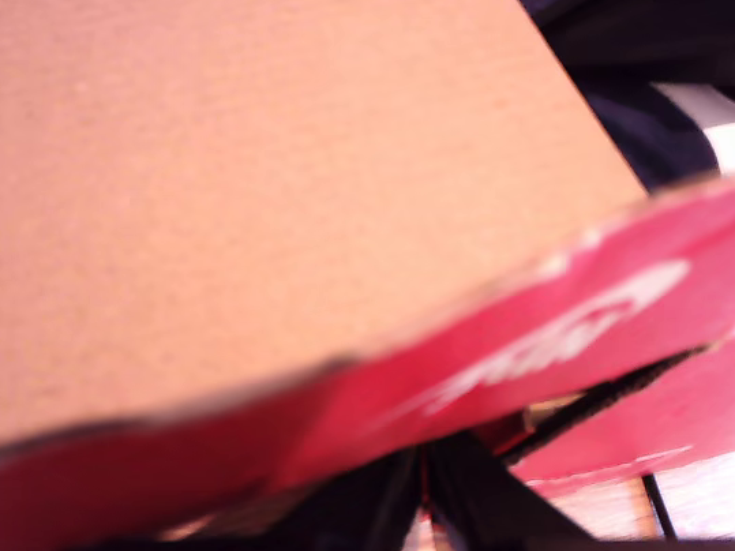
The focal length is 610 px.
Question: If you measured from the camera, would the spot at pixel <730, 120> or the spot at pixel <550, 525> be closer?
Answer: spot at pixel <550, 525>

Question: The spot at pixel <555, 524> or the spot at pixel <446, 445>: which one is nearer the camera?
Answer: spot at pixel <555, 524>

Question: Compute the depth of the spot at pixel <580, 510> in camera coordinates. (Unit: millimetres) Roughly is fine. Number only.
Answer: 217

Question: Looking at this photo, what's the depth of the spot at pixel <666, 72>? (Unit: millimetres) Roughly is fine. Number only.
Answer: 164

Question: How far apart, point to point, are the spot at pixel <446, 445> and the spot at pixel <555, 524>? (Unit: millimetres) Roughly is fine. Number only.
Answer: 28

